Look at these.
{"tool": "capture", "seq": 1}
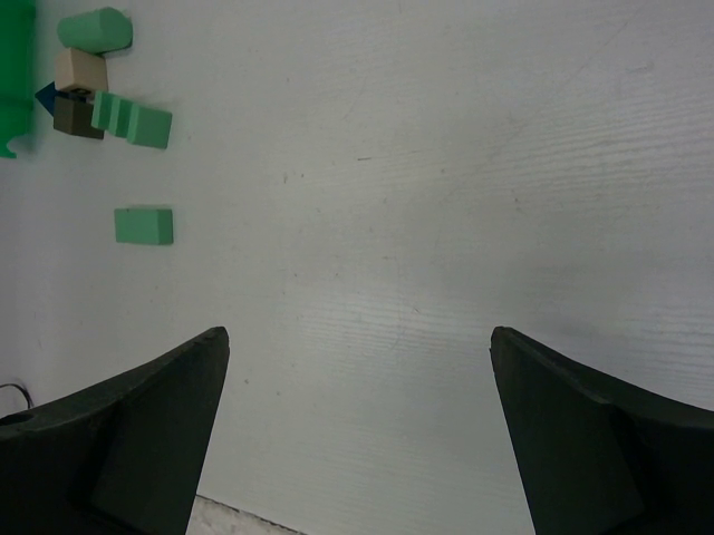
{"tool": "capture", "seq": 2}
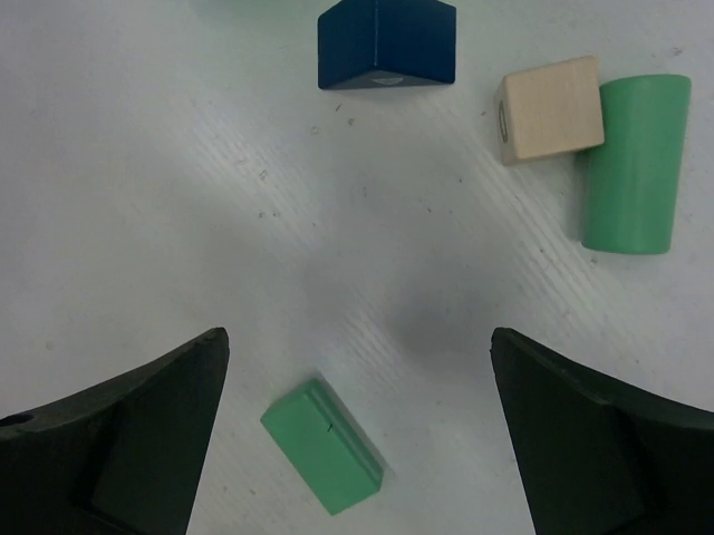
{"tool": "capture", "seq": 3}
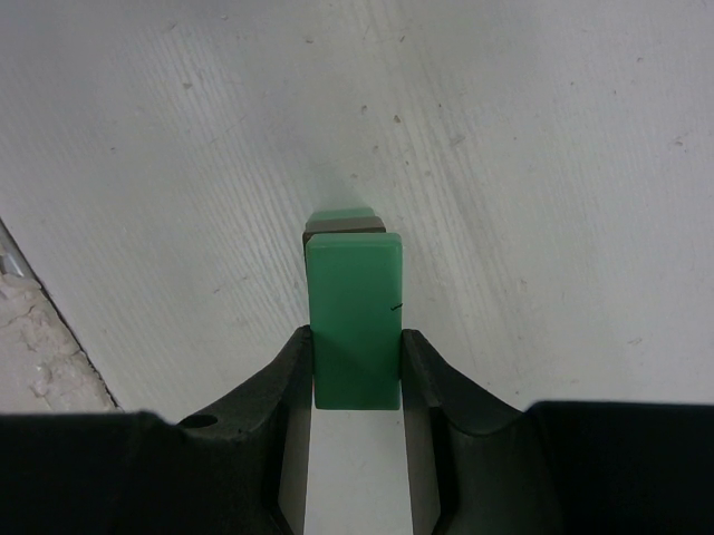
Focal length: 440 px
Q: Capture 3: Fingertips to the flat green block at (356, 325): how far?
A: 9 millimetres.
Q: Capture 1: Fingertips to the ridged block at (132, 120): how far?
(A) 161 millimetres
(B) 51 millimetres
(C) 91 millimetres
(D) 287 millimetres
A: D
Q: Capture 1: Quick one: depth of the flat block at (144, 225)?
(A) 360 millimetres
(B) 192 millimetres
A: A
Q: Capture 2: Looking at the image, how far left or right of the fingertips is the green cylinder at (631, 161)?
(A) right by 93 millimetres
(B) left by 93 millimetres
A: A
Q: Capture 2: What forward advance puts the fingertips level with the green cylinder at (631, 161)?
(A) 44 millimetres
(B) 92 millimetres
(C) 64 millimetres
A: A
